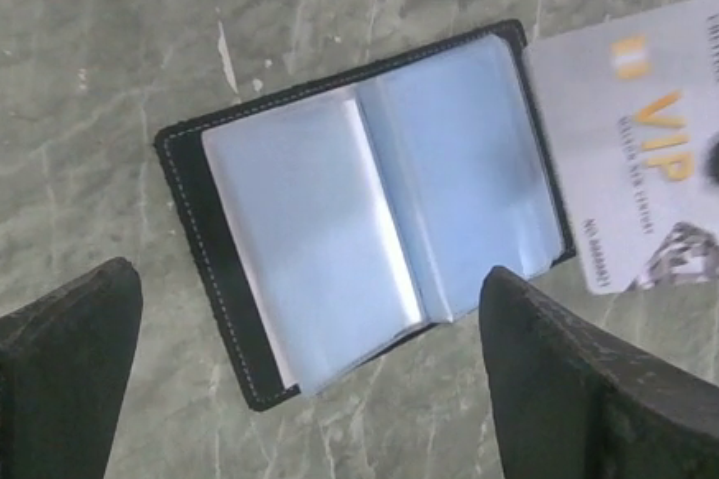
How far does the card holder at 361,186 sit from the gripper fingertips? Around 11.2 cm to the card holder at 361,186.
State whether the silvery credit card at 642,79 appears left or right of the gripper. Looks like right.
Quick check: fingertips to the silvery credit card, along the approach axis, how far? Approx. 6.7 cm.
